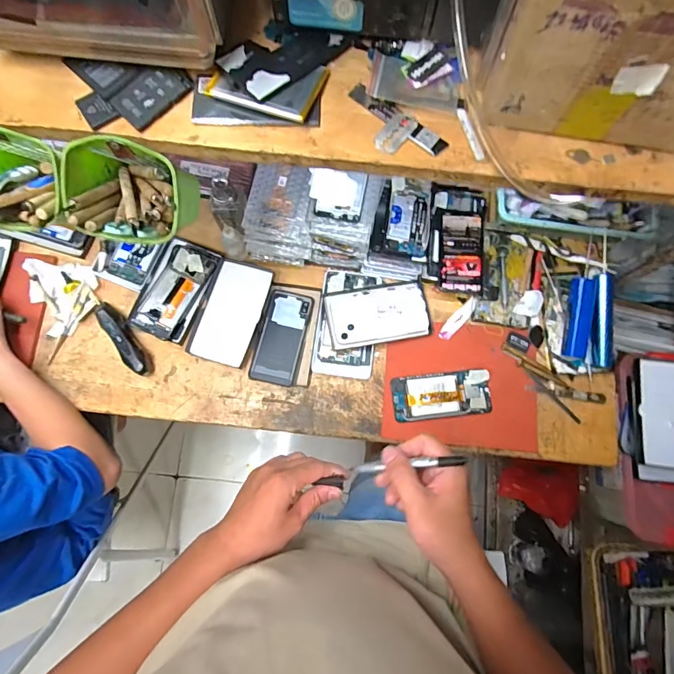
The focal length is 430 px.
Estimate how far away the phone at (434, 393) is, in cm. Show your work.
Opposite edges: (391, 401), (490, 391)
Actual span across the line of sight ≈ 16.4 cm
Apparent span = √((490 - 391)² + (401 - 391)²) = 100 px
Distance from the camera = focal length × actual span / apparent span = 430 × 16.4 / 100 = 70.5 cm
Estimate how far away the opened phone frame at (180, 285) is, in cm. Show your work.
Opposite edges: (196, 245), (152, 335)
Actual span across the line of sight ≈ 17.4 cm
Apparent span = √((196 - 152)² + (335 - 245)²) = 100 px
Distance from the camera = focal length × actual span / apparent span = 430 × 17.4 / 100 = 74.8 cm
